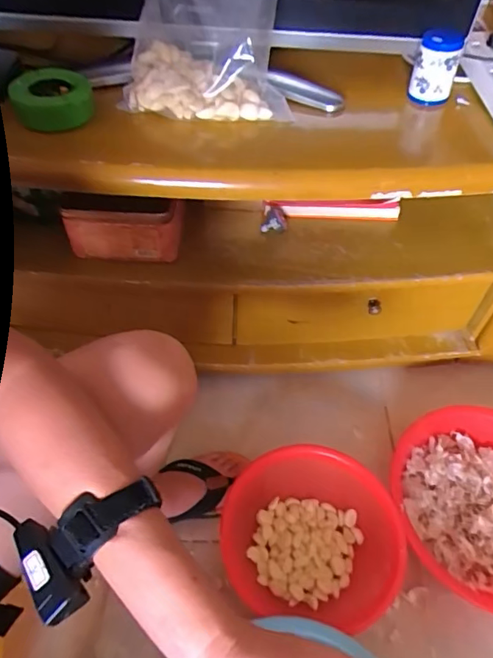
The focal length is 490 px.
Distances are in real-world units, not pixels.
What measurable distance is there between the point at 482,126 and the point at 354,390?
54.7cm

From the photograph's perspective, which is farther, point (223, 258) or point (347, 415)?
point (347, 415)

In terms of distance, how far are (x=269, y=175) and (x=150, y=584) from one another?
1.482 feet

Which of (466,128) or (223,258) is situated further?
(223,258)

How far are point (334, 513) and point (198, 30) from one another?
771 mm

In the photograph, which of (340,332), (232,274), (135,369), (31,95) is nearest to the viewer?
(135,369)

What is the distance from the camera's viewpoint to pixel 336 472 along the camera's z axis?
79.4 cm

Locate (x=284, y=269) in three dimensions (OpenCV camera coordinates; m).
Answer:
(0.063, -0.097, 0.793)

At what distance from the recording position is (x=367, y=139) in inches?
28.36

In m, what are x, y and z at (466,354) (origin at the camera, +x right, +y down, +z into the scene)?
(0.424, 0.048, 0.944)

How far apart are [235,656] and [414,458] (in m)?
0.632

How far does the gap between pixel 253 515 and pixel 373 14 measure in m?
0.770

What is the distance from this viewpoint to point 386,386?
1047 mm

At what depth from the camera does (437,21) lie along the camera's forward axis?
0.650 metres

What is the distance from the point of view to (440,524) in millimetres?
793

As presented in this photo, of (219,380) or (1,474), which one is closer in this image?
(1,474)

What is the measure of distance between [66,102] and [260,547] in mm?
705

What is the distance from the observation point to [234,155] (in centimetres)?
67.8

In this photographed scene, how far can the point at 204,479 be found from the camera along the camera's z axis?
2.664 feet

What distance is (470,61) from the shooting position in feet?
2.322

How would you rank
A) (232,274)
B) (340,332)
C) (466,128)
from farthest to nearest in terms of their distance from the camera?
1. (340,332)
2. (232,274)
3. (466,128)

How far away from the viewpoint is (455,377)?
1.035m

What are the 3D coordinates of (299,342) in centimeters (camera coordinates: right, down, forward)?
(10.1, 2.5, 93.2)
